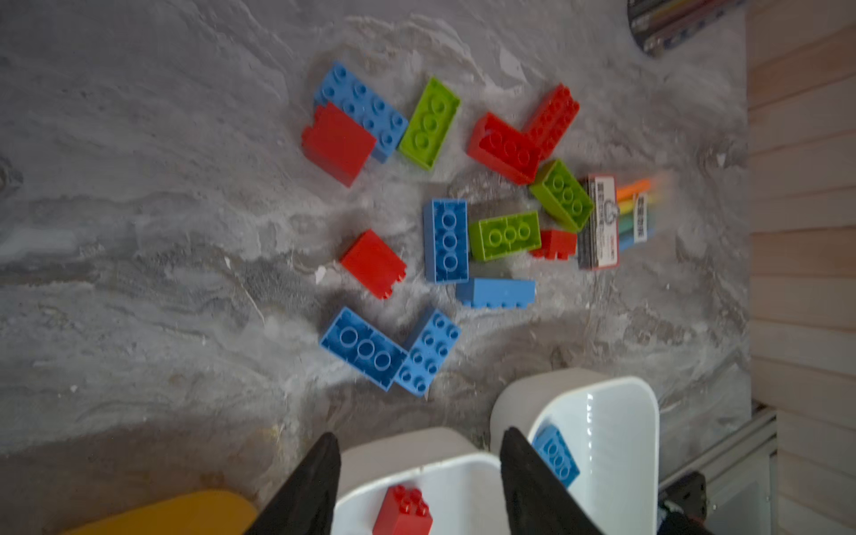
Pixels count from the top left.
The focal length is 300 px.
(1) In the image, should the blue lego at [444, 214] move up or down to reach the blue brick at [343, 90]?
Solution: Up.
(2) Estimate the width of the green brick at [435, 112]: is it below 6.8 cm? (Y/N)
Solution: Y.
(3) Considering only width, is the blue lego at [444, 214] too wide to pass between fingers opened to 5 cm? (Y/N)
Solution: N.
